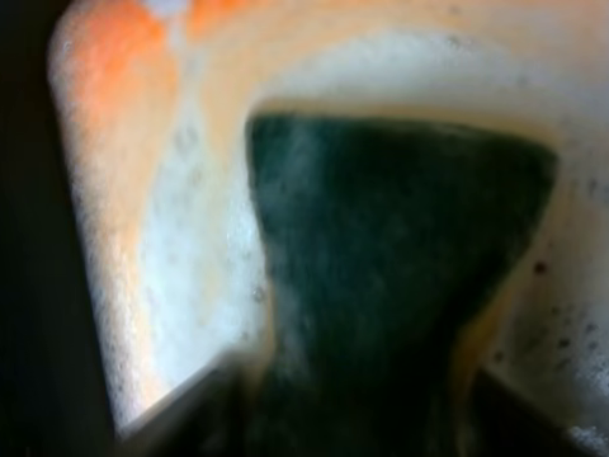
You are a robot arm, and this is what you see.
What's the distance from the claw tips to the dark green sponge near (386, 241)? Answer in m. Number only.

0.035

